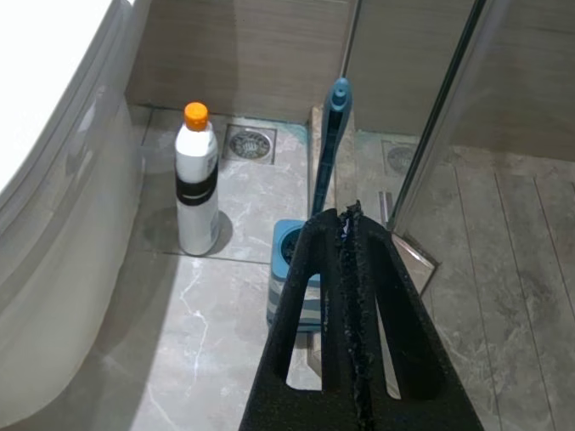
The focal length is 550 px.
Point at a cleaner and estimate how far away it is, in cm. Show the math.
Position in the image: (196, 178)
Opposite edges: (175, 178), (217, 178)
Apparent size = 217 - 175 = 42 px
Actual size ≈ 6.1 cm
Depth = focal length · actual size / apparent size = 550 · 6.1 / 42 = 79.9 cm
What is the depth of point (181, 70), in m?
1.029
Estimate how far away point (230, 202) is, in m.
0.983
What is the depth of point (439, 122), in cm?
45.4
